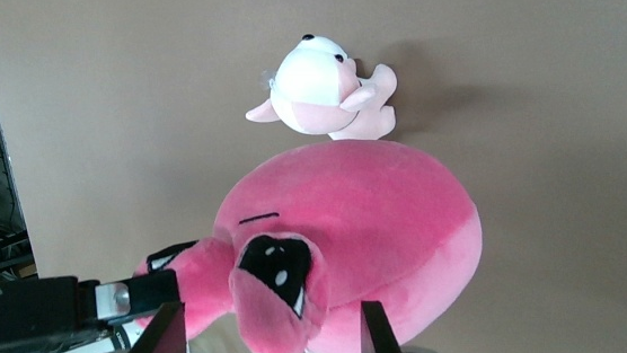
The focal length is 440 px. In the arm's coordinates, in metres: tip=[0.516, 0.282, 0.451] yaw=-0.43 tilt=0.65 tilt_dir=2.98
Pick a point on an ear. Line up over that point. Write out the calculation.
Ear: pixel (268, 320)
Where the gripper would land: (320, 278)
Offset right in the picture ~ -0.012 m
Offset up in the picture ~ -0.014 m
Picture right, in the arm's axes = (cos(yaw), sin(yaw)) = (cos(-0.43), sin(-0.43)) = (0.909, -0.417)
Picture up, in the arm's axes = (-sin(yaw), cos(yaw)) = (0.417, 0.909)
Move = offset right * picture right + offset up * picture up = -0.012 * (0.909, -0.417) + (-0.014) * (0.417, 0.909) = (-0.017, -0.008) m
New position = tip + move = (0.516, 0.282) + (-0.017, -0.008) = (0.499, 0.274) m
Distance to move = sqrt((-0.017)**2 + (-0.008)**2) = 0.019 m
Lined up before the move (within 0.02 m)? 0.019 < 0.02, so yes
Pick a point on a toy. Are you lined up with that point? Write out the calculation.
Toy: pixel (367, 226)
Where the gripper would land: (320, 278)
Offset right in the picture ~ 0.005 m
Offset up in the picture ~ 0.013 m
Picture right, in the arm's axes = (cos(yaw), sin(yaw)) = (cos(-0.43), sin(-0.43)) = (0.909, -0.417)
Picture up, in the arm's axes = (-sin(yaw), cos(yaw)) = (0.417, 0.909)
Move = offset right * picture right + offset up * picture up = 0.005 * (0.909, -0.417) + 0.013 * (0.417, 0.909) = (0.010, 0.010) m
New position = tip + move = (0.516, 0.282) + (0.010, 0.010) = (0.526, 0.292) m
Distance to move = sqrt(0.010**2 + 0.010**2) = 0.014 m
Lined up (within 0.02 m)? 0.014 < 0.02, so yes
